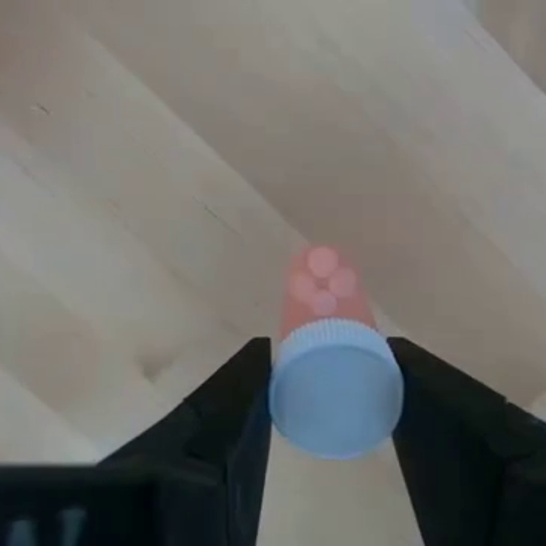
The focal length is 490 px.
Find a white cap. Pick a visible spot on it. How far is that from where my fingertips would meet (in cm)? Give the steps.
Where the fingertips would meet: pixel (337, 353), depth ≈ 10.9 cm
White cap: pixel (338, 381), depth ≈ 8.2 cm
Ahead = object depth - fingertip depth = 8.2 - 10.9 = -2.7 cm
Right of the fingertips ≈ -0.2 cm
Down from the fingertips ≈ 0.0 cm
Total distance = √(ahead² + right² + down²) = √((-2.7)² + (-0.2)² + 0.0²) = 2.7 cm
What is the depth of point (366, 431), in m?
0.083
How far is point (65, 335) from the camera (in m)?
0.214
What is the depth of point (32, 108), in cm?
18.7
